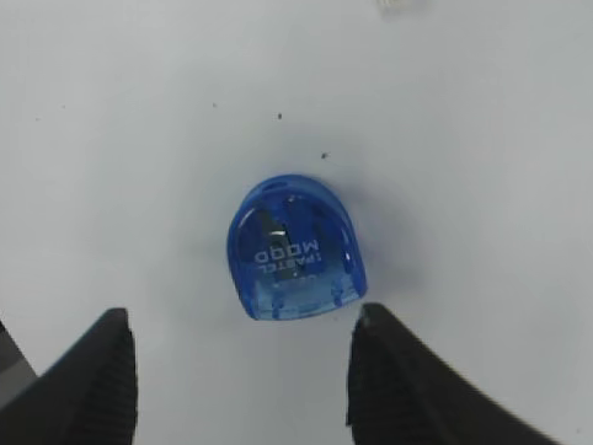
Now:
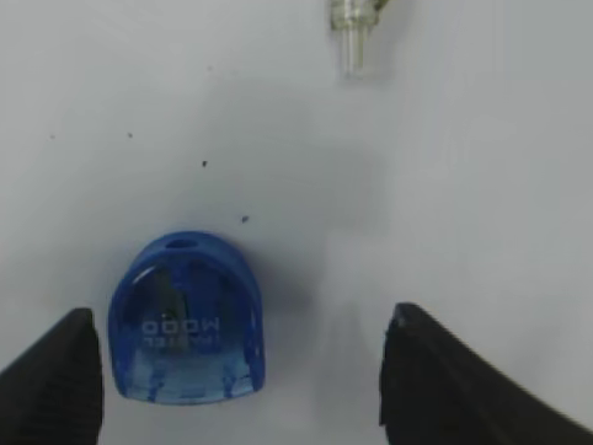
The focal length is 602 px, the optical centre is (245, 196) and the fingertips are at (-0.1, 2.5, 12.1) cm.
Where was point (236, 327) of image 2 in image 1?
[333, 245]
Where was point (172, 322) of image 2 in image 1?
[279, 249]
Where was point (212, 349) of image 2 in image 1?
[316, 266]
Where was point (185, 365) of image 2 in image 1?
[297, 286]
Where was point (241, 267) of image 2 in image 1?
[327, 194]
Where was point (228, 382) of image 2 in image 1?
[336, 294]
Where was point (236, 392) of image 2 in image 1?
[345, 300]
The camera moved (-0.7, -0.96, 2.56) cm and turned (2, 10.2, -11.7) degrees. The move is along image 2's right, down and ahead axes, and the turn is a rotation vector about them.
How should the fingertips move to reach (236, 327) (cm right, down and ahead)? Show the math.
In image 1: (333, 245)
Lens distortion: small
Corrected for the turn = (333, 245) rotated by (-2, -10.2, 11.7) degrees = (212, 272)
Shift in y = 272 − 327 = -55 px
Pixels from centre = 272 − 196 = 76 px
Depth = (focal length × move down − pixels from centre × move ahead) / shift = (602 × (-0.96) − 76 × 2.56) / (-55) = (-577.92 − 194.56) / (-55) = -772.48 / (-55) = 14.0 cm
Right of the camera = (x − centre x) × depth / focal length = (236 − 245) × 14.0 / 602 = -0.2 cm
Down from the camera = (y − centre y) × depth / focal length = (327 − 196) × 14.0 / 602 = 3.0 cm
Offset = (right, down, depth) − fingertips = (-0.2, 3.0, 14.0) − (-0.1, 2.5, 12.1) = (-0.1, 0.5, 1.9) cm
Is that point where the fingertips would close? no
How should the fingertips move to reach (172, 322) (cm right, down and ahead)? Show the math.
In image 1: (279, 249)
Lens distortion: small
Corrected for the turn = (279, 249) rotated by (-2, -10.2, 11.7) degrees = (158, 265)
Shift in y = 265 − 322 = -57 px
Pixels from centre = 265 − 196 = 69 px
Depth = (focal length × move down − pixels from centre × move ahead) / shift = (602 × (-0.96) − 69 × 2.56) / (-57) = (-577.92 − 176.64) / (-57) = -754.56 / (-57) = 13.2 cm
Right of the camera = (x − centre x) × depth / focal length = (172 − 245) × 13.2 / 602 = -1.6 cm
Down from the camera = (y − centre y) × depth / focal length = (322 − 196) × 13.2 / 602 = 2.8 cm
Offset = (right, down, depth) − fingertips = (-1.6, 2.8, 13.2) − (-0.1, 2.5, 12.1) = (-1.5, 0.3, 1.1) cm
Is that point where the fingertips would close? maybe
